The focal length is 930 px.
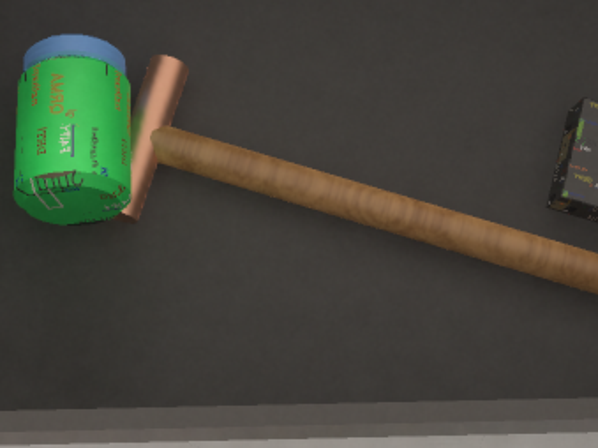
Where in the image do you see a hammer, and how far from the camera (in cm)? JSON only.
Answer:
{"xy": [351, 196], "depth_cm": 59.6}

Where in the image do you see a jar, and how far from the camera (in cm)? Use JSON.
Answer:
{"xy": [73, 131], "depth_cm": 52.4}

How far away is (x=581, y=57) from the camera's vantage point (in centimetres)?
66.6

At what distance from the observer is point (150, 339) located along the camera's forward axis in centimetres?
58.5

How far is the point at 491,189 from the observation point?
2.083ft

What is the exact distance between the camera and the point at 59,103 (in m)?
0.53
